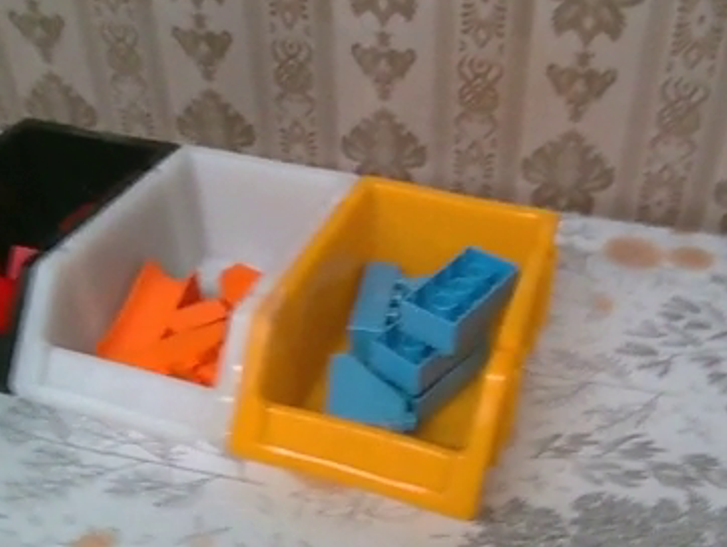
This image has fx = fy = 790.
<question>The black container at column 41, row 169 and the white bin at column 205, row 210: distance?</question>
<answer>Approximately 123 mm.</answer>
<question>The orange-yellow bin at column 414, row 228 width?</question>
<answer>Approximately 123 mm.</answer>
<question>How far from the camera would you say the black container is?</question>
<answer>Approximately 523 mm.</answer>
